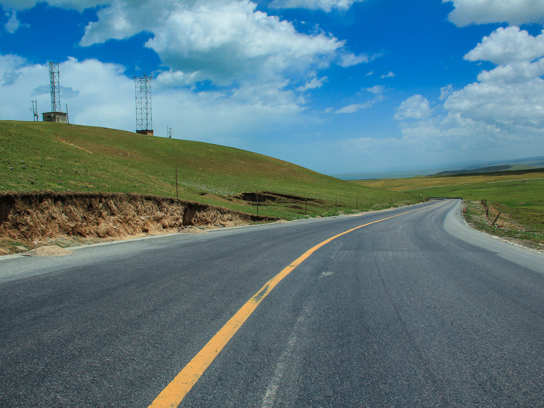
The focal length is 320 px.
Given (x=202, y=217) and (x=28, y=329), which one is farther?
(x=202, y=217)

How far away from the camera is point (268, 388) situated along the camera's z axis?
2.41 metres

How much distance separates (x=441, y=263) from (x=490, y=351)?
4.58 meters

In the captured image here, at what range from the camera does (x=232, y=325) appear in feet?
11.4

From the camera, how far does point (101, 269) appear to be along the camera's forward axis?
5828mm

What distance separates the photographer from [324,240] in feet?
37.1

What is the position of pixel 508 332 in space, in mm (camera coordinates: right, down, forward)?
(2507, 1364, 3489)

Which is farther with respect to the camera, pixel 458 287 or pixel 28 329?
pixel 458 287

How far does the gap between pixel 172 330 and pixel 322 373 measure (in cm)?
160

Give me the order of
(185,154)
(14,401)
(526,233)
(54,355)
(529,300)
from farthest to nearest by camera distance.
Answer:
(185,154)
(526,233)
(529,300)
(54,355)
(14,401)

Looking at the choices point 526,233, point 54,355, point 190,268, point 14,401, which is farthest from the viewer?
point 526,233

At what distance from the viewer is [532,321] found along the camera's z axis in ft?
12.4

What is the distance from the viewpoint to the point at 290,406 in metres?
2.21

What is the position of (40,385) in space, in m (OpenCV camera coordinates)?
(-1.72, 1.35, 2.33)

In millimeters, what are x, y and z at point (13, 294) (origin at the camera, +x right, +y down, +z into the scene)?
(-3498, 1224, 4235)

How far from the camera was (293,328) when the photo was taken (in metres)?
3.47

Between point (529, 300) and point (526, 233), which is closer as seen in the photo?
point (529, 300)

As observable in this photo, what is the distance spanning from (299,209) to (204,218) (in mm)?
22268

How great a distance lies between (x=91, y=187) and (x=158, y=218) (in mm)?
3143

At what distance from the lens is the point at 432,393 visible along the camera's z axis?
2.42 metres

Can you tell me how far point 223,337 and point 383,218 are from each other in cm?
2743

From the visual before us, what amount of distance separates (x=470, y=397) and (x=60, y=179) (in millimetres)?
15649

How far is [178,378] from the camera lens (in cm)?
246
